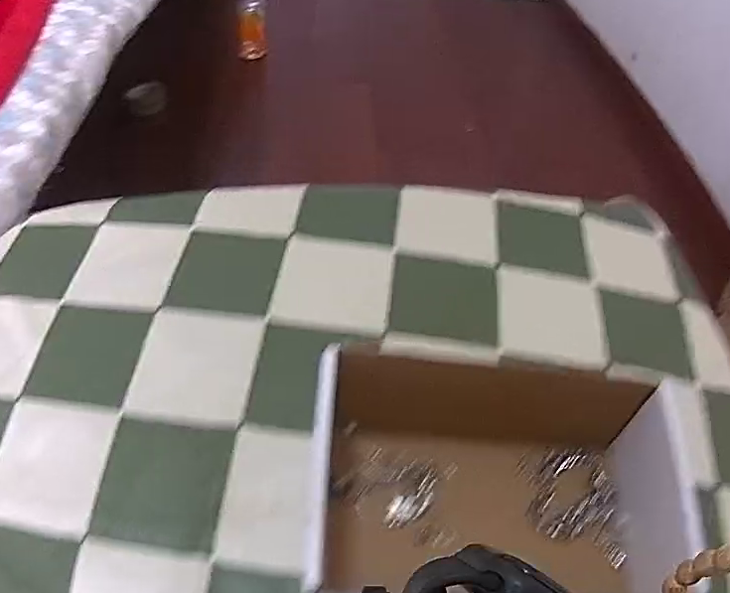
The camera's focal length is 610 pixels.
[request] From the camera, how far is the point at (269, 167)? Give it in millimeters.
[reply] 1192
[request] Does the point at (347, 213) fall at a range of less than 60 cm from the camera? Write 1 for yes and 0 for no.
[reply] 1
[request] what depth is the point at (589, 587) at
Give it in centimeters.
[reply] 27.4
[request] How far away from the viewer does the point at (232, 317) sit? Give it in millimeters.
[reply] 377
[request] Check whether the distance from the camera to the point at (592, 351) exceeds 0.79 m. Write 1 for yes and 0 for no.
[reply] 0
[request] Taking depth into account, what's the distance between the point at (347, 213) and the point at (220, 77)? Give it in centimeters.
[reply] 116.5
